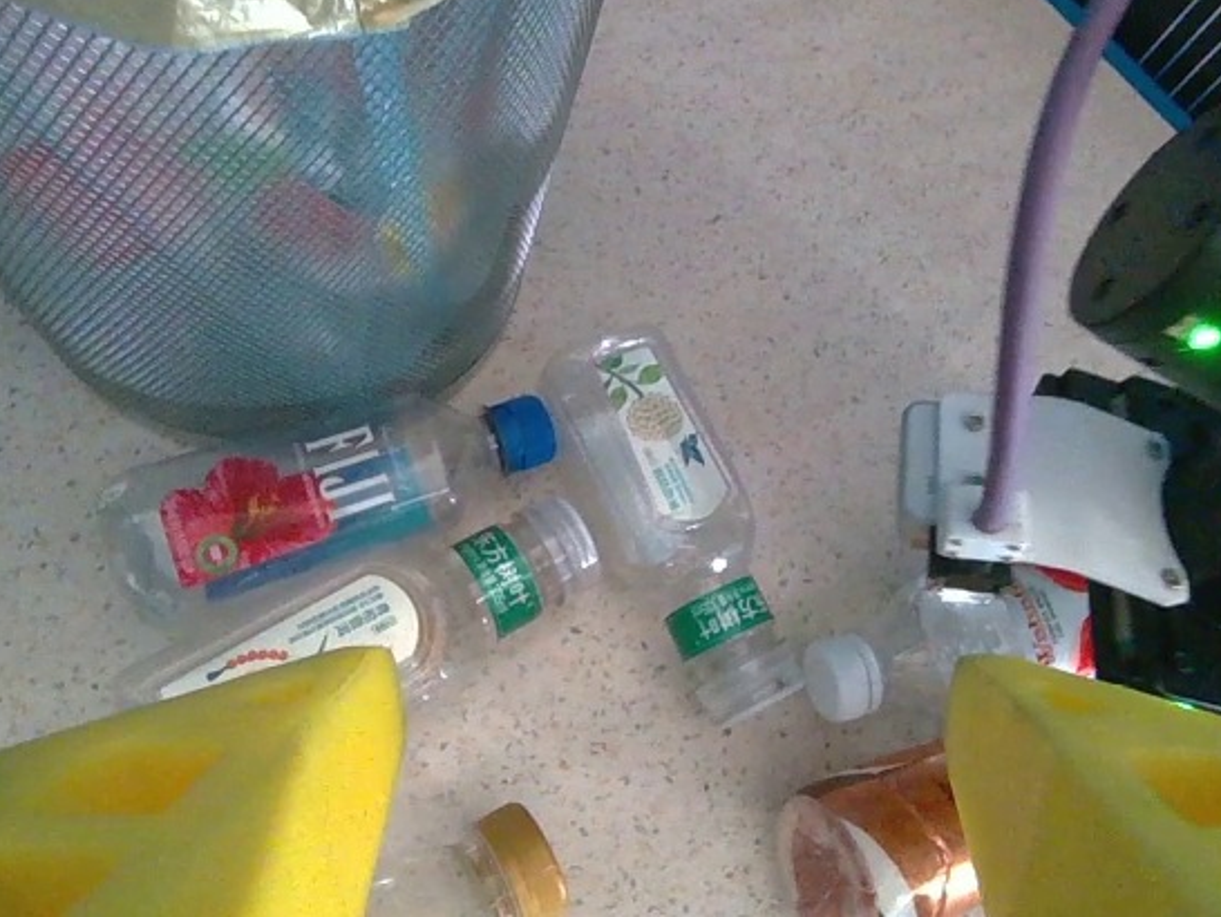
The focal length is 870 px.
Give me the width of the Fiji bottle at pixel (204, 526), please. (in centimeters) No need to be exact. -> Probably around 5 centimeters.
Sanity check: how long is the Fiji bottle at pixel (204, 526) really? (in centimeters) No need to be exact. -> Maybe 16 centimeters.
